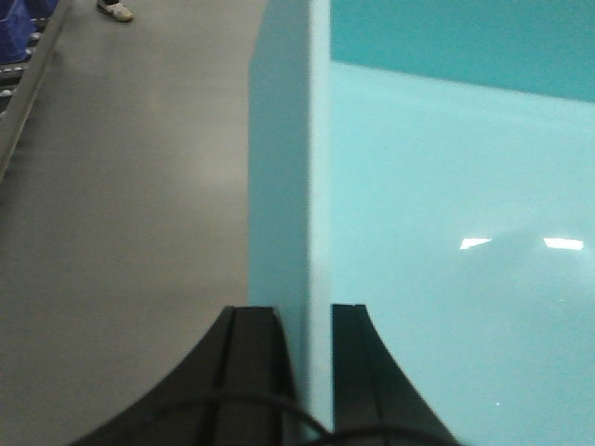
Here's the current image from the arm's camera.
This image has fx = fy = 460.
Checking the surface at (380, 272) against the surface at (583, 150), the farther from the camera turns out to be the surface at (583, 150).
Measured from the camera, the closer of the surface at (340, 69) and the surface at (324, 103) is the surface at (324, 103).
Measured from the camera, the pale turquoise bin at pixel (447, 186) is 213 millimetres away.
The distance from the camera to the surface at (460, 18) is 203 millimetres.
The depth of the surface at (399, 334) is 183 millimetres.
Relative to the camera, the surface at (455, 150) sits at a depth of 221 millimetres.
